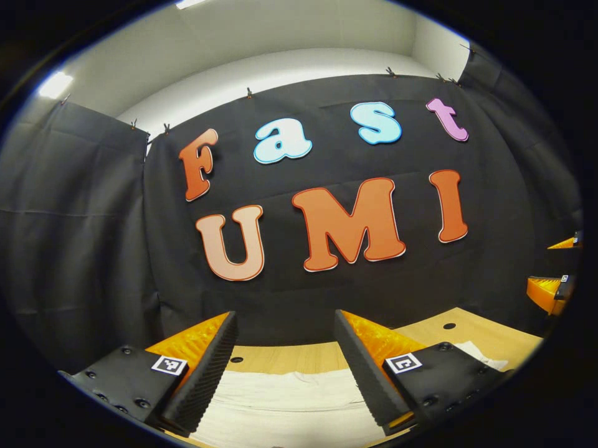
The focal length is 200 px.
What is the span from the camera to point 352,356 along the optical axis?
0.088m

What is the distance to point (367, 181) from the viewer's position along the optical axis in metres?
0.647

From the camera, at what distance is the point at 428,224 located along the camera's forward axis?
57.4cm

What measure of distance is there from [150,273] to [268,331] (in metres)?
0.601

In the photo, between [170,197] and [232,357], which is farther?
[170,197]

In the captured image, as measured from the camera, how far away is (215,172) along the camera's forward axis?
2.540 feet

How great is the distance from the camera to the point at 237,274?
732 millimetres

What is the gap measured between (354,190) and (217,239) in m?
0.561

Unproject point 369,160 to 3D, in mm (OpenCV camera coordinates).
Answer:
(254, -258, 651)

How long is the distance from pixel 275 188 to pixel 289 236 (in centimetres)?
20.9

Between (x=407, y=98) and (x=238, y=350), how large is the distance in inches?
58.61

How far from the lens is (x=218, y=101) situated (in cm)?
83.3

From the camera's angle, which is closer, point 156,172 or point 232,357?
point 232,357

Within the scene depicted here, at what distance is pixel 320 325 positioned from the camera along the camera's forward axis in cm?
70.1

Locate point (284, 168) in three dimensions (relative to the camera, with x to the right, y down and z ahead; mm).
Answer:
(-53, -235, 721)

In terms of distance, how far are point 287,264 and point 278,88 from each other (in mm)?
924

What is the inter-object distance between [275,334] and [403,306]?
0.538m

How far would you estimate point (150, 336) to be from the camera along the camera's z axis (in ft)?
1.815

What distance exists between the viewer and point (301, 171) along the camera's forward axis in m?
0.708

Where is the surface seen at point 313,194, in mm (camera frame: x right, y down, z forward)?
(50, -117, 686)
